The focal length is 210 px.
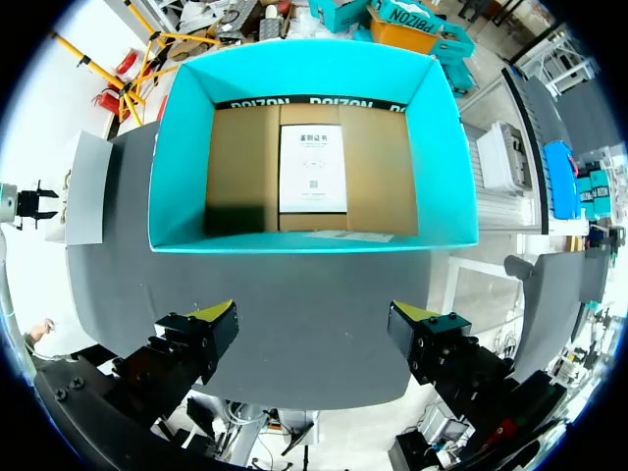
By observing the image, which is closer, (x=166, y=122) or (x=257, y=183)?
(x=166, y=122)

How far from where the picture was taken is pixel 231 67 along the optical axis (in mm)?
229

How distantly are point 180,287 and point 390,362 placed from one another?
1.516 ft

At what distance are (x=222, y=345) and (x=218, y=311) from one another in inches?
0.73

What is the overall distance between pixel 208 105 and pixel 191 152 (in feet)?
0.384

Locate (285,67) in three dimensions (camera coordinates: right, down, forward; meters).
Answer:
(-0.047, -0.258, 0.244)

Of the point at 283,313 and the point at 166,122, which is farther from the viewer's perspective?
the point at 283,313

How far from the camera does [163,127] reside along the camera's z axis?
19.4 centimetres

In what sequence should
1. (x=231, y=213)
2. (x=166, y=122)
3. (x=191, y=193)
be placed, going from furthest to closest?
1. (x=231, y=213)
2. (x=191, y=193)
3. (x=166, y=122)

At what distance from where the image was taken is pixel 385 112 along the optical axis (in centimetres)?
34.2

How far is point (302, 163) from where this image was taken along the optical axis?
0.345 metres

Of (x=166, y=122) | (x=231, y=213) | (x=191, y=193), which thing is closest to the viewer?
(x=166, y=122)

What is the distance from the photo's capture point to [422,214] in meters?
0.332

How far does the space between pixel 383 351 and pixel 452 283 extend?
9.57 inches

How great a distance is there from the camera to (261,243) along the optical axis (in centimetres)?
23.0

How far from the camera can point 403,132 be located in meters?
0.343

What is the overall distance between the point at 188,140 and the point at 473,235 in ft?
1.427

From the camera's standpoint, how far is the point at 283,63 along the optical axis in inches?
9.23

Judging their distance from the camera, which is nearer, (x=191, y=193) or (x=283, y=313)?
(x=191, y=193)

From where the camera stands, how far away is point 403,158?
345 mm

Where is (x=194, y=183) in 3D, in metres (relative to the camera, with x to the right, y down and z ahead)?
(-0.201, -0.082, 0.298)

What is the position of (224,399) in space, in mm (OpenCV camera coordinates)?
(-232, 425, 361)

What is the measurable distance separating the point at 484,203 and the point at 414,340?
1.999 ft
